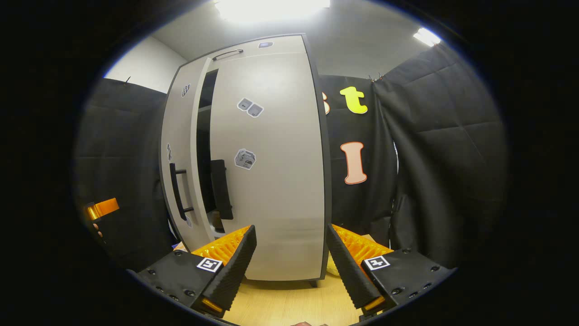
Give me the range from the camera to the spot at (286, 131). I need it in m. 0.279
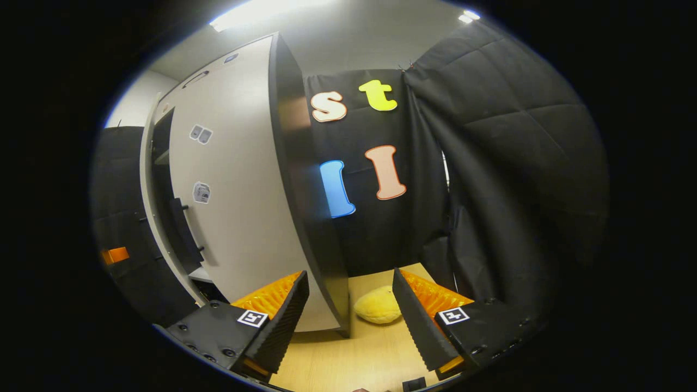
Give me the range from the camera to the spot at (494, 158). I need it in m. 0.454
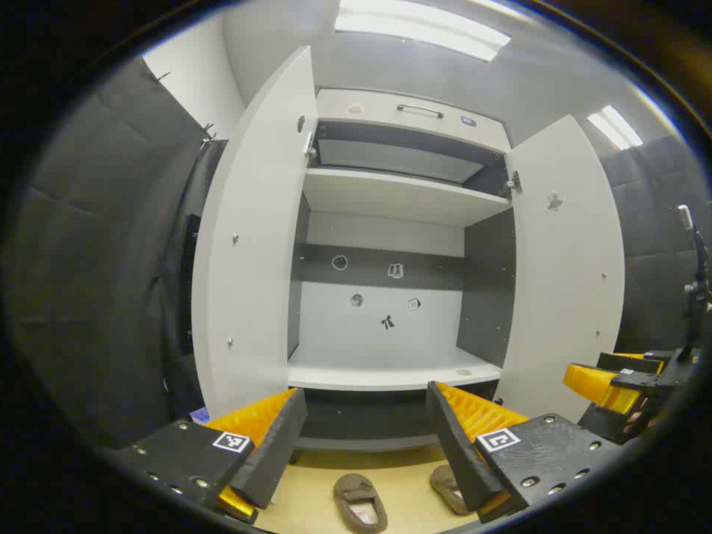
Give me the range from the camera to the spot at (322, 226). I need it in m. 0.682
